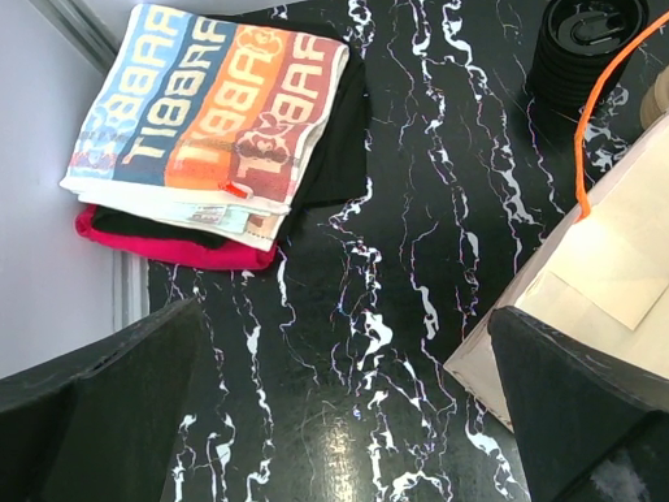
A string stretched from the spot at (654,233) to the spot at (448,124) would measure 23 centimetres.
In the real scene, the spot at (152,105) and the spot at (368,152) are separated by 24 centimetres, point to point.
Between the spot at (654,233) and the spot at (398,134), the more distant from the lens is the spot at (398,134).
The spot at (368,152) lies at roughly 55 centimetres from the camera.
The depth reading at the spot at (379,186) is 54 centimetres.
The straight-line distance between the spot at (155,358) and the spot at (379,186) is 44 centimetres.
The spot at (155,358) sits 12 centimetres from the camera.
